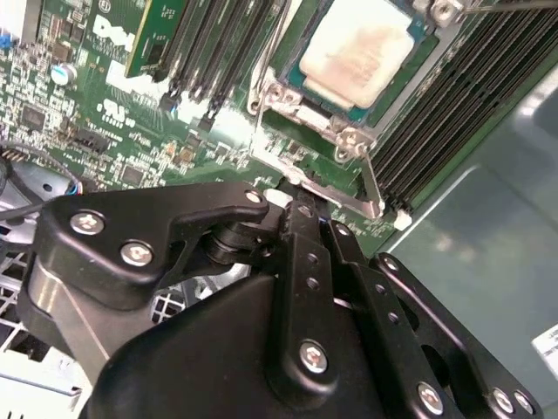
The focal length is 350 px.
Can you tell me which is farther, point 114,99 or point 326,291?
point 114,99

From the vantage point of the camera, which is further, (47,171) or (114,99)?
(47,171)

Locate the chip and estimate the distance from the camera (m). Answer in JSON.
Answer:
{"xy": [357, 48], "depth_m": 0.159}

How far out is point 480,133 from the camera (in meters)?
0.19

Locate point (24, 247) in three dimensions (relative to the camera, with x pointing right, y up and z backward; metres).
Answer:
(-0.164, -0.026, -0.222)

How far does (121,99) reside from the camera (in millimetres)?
180

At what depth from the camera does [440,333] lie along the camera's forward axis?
9.8cm

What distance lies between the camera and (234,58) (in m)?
0.17

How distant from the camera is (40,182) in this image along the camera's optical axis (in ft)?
0.73

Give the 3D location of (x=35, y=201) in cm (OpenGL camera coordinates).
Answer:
(-14.5, 0.4, -20.5)

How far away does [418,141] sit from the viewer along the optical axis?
190 mm

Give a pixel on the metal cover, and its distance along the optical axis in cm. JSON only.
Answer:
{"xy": [292, 95], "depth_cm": 17.5}

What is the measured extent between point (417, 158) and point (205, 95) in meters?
0.12

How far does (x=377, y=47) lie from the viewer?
15.9 cm

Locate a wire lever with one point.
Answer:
(374,179)

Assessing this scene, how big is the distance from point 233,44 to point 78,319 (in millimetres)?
141

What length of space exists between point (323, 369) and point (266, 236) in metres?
0.06

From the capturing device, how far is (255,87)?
6.81 inches

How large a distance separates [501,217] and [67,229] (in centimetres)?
17.7

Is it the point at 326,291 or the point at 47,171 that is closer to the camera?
the point at 326,291
